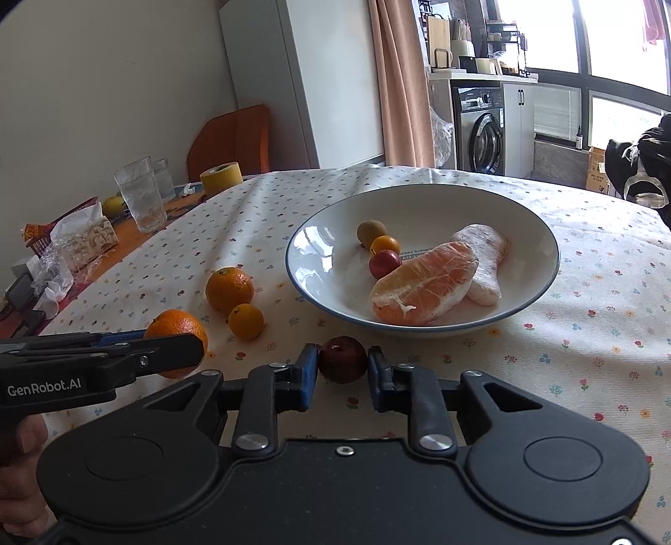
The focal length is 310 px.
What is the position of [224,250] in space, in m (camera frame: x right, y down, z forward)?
(-0.129, -0.029, 0.317)

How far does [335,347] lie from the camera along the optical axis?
5.03 inches

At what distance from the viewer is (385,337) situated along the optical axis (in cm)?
19.5

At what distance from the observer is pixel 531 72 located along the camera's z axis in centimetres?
184.9

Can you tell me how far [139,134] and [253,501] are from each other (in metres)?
1.408

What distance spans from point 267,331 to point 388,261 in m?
0.100

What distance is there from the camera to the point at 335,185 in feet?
1.523

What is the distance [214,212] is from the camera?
1.481 ft

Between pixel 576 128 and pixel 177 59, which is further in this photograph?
pixel 576 128

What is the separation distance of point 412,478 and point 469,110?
5.870 ft

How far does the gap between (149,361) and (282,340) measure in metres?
0.100

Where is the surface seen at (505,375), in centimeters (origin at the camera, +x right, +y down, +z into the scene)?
(9.2, 5.7, 15.5)

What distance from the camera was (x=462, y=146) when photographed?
1484 millimetres

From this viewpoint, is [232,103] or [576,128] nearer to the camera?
[232,103]

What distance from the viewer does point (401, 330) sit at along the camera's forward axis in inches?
5.89

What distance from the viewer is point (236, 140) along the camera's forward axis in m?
1.102

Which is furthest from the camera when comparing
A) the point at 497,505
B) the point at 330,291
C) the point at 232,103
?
the point at 232,103

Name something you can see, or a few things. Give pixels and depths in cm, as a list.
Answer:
- tissue pack (80, 239): 40.0 cm
- brown fruit (371, 233): 26.7 cm
- small dark red fruit (343, 359): 12.4 cm
- small orange (246, 321): 20.8 cm
- yellow tape roll (221, 176): 52.6 cm
- white bowl (327, 252): 26.4 cm
